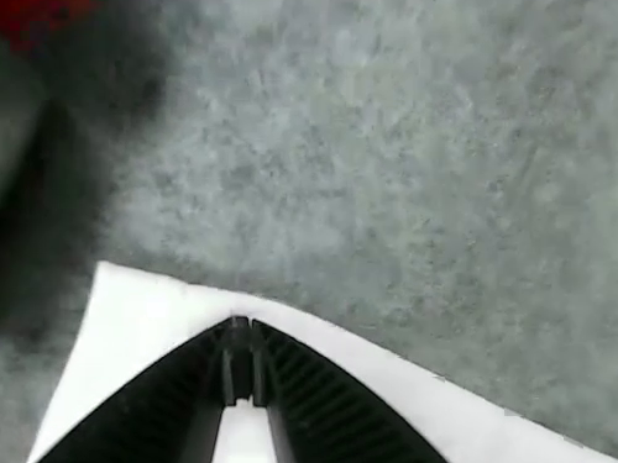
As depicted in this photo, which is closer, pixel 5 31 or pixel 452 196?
pixel 5 31

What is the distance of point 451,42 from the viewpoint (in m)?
0.13

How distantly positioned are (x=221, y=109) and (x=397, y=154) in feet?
0.14

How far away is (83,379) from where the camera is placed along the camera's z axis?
123 mm

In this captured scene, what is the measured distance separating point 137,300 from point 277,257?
33 mm

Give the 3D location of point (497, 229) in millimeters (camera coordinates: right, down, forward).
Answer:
(46, -1, 141)

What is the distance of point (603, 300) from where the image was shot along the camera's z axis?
5.94 inches

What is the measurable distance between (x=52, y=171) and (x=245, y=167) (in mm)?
41

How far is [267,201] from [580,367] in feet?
0.31

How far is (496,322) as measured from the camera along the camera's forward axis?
0.476ft

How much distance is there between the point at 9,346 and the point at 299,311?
65 millimetres

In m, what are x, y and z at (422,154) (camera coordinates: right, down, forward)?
(0.027, -0.018, 0.134)

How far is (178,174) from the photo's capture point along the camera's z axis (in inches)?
4.81

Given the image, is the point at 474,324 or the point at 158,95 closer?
the point at 158,95

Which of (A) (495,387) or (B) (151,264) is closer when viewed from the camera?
(B) (151,264)

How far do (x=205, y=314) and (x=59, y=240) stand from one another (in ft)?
0.12

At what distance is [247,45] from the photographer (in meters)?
0.12

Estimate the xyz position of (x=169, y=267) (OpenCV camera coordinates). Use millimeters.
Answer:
(-31, 8, 125)

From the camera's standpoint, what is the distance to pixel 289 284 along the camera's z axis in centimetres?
13.2

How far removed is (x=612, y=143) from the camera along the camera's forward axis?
14.5cm

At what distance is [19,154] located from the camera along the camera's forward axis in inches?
3.24
